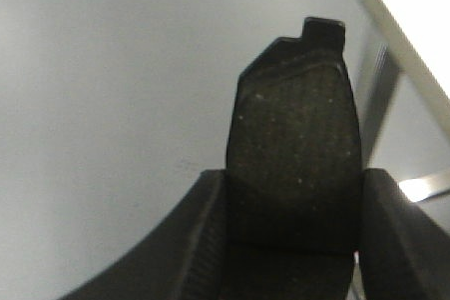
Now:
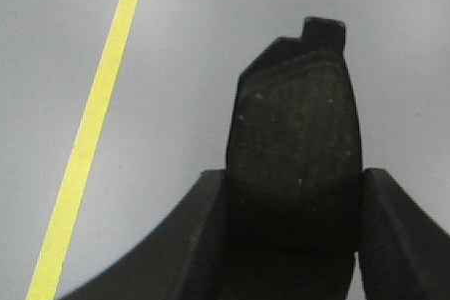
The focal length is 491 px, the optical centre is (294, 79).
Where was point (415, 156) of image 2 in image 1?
hidden
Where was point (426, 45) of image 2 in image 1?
[268, 14]
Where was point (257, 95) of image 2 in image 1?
moved
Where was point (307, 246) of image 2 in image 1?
moved
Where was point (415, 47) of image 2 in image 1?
[259, 18]
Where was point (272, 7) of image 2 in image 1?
[108, 12]
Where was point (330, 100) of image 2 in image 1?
moved
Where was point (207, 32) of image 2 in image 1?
[42, 54]
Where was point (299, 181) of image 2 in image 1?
moved
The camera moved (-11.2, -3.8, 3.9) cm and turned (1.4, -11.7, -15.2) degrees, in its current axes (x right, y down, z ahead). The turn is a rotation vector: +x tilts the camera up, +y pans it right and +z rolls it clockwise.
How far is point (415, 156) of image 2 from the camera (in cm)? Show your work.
Same point in image 1: hidden, so can't triangulate
Estimated depth ≈ 120.9 cm
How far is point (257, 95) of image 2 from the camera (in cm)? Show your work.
Same point in image 1: it moved, so can't triangulate
Estimated depth ≈ 12.6 cm
